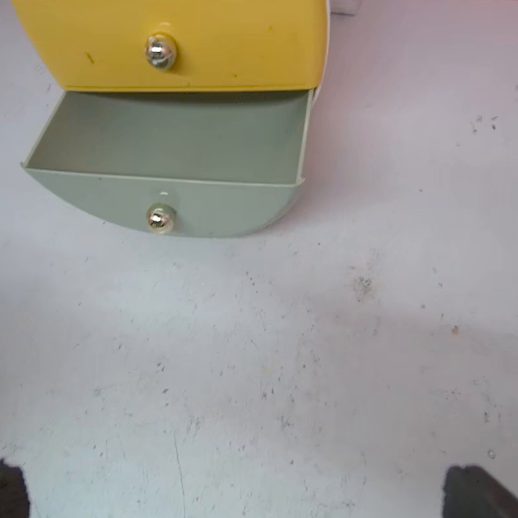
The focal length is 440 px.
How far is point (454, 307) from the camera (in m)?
0.329
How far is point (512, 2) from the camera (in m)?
0.482
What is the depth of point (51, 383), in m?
0.353
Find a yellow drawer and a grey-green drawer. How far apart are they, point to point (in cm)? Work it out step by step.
Yellow drawer: pixel (248, 28), depth ≈ 31.1 cm
Grey-green drawer: pixel (153, 182), depth ≈ 32.3 cm
Gap in the image plane ≈ 12.3 cm
Depth gap = 32.3 - 31.1 = 1.2 cm
Total distance = √(gap in the image plane² + depth gap²) = √(12.3² + 1.2²) = 12.4 cm
